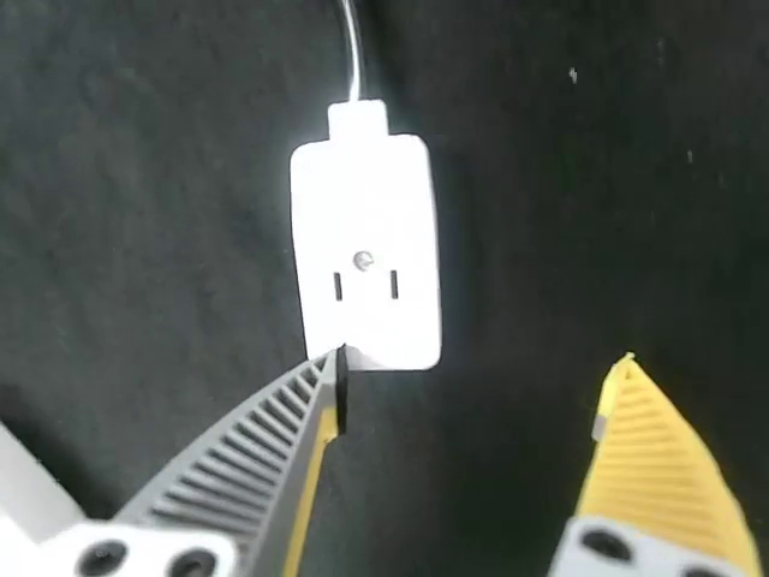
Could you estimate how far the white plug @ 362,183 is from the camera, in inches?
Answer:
4.5 inches
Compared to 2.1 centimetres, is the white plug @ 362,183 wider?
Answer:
Yes
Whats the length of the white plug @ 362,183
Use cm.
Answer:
5.7 centimetres
